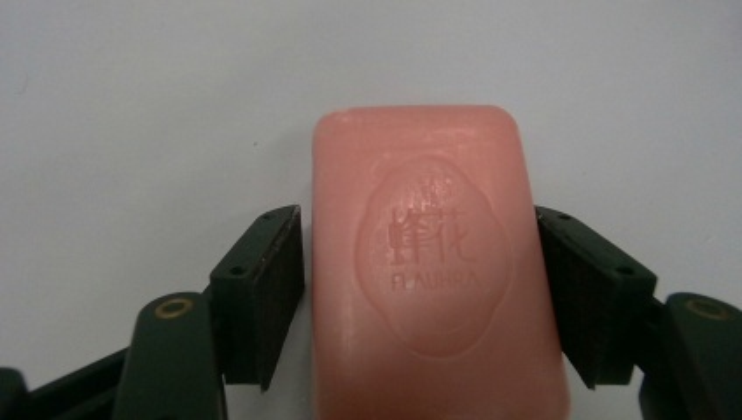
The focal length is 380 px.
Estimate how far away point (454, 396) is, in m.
0.07
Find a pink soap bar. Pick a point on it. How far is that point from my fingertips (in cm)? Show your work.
Where the fingertips would meet: at (403, 235), depth ≈ 11.4 cm
Pink soap bar: at (436, 338), depth ≈ 7.0 cm
Ahead = object depth - fingertip depth = 7.0 - 11.4 = -4.4 cm
Right of the fingertips ≈ 0.2 cm
Down from the fingertips ≈ 1.6 cm
Total distance = √(ahead² + right² + down²) = √((-4.4)² + 0.2² + 1.6²) = 4.7 cm
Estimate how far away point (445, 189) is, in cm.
7.7
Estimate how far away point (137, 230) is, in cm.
11.2
